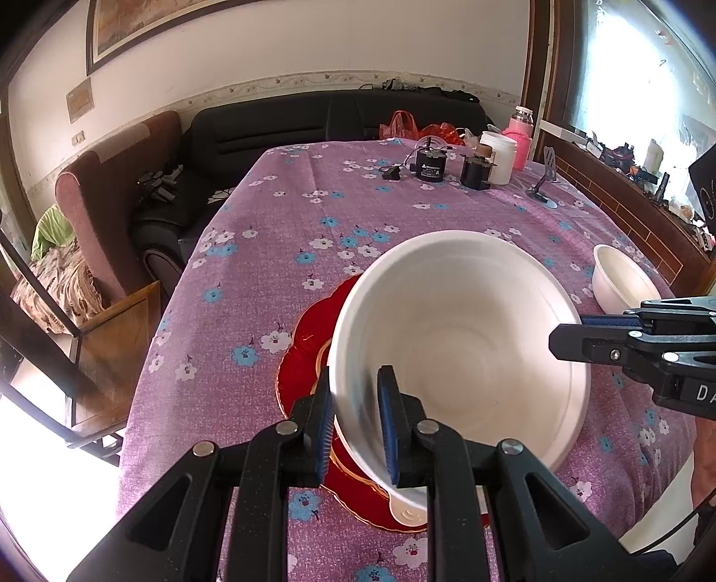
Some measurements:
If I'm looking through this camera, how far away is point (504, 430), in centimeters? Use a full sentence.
Point (504, 430) appears at a camera distance of 12.8 cm.
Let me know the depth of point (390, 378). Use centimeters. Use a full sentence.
Point (390, 378) is at a depth of 10.7 cm.
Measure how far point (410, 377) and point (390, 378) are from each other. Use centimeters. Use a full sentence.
The distance of point (410, 377) from point (390, 378) is about 4.3 cm.
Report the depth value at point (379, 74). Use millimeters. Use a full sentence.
The camera sees point (379, 74) at a depth of 1262 mm.
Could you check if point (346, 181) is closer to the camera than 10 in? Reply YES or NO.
NO
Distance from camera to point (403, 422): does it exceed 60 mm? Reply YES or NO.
YES
